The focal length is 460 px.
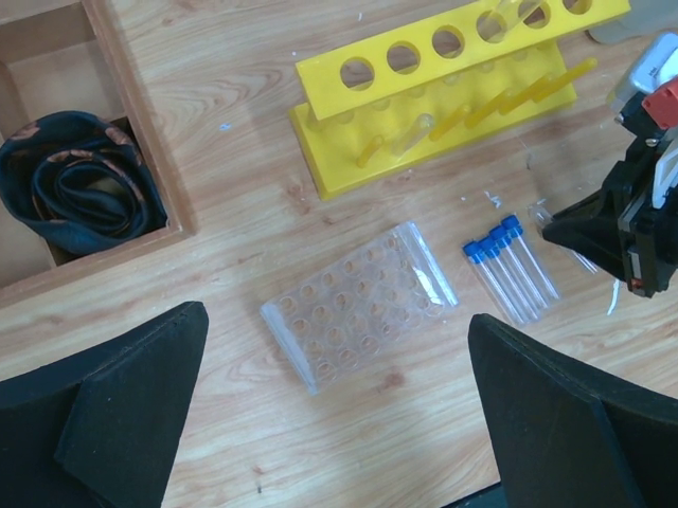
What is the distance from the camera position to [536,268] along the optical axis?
0.391m

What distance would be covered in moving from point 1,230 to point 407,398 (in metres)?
0.341

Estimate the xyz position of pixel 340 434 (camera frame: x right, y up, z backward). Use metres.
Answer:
(0.001, -0.147, -0.369)

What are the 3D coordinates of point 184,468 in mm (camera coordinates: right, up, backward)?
(-121, -169, -355)

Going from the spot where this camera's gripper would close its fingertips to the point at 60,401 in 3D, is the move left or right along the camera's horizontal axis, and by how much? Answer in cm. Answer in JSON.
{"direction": "left", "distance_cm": 4.4}

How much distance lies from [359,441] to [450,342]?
11.1 cm

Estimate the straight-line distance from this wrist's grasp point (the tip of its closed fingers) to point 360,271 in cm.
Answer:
22.1

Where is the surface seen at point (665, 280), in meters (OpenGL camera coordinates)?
(0.213, -0.018, -0.296)

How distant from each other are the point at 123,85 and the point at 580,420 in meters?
0.331

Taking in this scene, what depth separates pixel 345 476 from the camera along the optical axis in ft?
1.211

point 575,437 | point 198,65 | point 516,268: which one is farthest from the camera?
point 516,268

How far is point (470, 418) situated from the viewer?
0.382m

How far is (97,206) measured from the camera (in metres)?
0.308

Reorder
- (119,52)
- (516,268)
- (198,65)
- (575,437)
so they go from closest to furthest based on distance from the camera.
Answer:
(575,437), (119,52), (198,65), (516,268)

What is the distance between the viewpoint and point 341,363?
36.4 cm

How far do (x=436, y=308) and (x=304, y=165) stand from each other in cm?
15.9

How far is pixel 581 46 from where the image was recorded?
40.1 cm

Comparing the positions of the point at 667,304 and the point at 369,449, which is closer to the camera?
the point at 369,449

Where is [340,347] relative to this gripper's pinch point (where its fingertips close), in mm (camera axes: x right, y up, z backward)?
(2, -55, -215)

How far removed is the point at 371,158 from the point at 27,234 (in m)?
0.269

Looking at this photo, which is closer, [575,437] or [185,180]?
[575,437]

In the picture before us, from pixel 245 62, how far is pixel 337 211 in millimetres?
140

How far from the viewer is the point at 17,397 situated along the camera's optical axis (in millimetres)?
70

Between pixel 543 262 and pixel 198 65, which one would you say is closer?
pixel 198 65

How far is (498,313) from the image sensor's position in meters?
0.389

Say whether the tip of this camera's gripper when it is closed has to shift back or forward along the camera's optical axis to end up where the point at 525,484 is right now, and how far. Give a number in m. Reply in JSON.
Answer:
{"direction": "back", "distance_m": 0.048}

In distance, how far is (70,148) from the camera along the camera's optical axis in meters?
0.290
